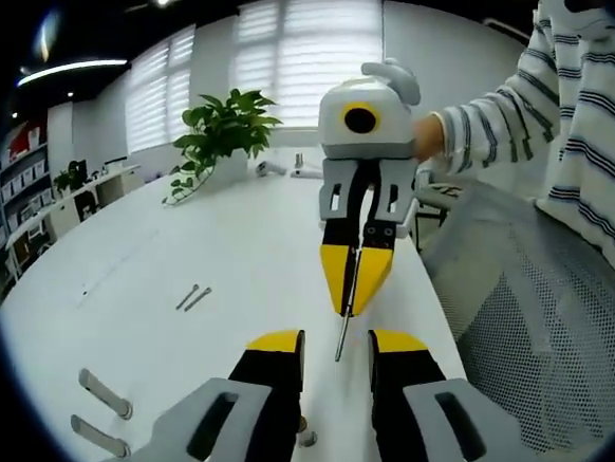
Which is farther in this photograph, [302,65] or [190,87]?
[190,87]

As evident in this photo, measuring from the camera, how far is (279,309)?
258 mm

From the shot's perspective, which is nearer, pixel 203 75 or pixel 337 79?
pixel 337 79

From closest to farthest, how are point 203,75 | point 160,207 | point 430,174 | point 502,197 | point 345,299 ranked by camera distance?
point 345,299 < point 502,197 < point 160,207 < point 430,174 < point 203,75

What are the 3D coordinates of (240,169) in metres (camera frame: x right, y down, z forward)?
(-0.256, -0.228, 0.796)

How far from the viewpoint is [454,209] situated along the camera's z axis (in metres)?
0.294

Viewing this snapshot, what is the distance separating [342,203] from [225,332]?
190 millimetres

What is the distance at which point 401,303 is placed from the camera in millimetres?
253

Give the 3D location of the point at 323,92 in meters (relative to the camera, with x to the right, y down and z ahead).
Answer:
(0.135, -1.472, 2.054)

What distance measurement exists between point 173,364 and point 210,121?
0.763 meters

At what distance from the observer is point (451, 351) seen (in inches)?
6.96

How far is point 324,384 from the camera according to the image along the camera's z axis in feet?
0.553

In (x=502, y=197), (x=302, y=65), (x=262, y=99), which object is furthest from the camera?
(x=302, y=65)

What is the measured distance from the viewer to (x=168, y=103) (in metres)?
2.383

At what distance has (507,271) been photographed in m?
0.197

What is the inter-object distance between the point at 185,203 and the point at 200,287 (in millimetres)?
441

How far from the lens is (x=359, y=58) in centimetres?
180.6

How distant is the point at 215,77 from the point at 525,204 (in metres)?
3.089

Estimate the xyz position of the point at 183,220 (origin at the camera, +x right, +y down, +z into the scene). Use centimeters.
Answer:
(-31.8, -2.7, 50.8)

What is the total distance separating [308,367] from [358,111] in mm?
222

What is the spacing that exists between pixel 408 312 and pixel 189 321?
0.885ft

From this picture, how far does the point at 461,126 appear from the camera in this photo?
0.195 meters

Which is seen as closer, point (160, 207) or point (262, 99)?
point (160, 207)
